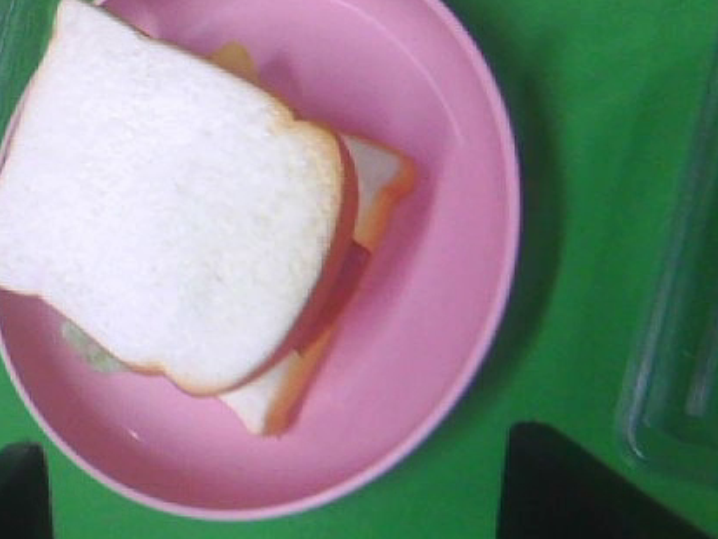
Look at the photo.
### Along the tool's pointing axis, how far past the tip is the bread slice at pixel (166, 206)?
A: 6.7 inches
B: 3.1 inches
A

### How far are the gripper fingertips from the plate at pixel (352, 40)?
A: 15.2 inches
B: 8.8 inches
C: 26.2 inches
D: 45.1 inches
B

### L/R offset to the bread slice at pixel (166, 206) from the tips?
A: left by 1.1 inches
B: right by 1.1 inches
A

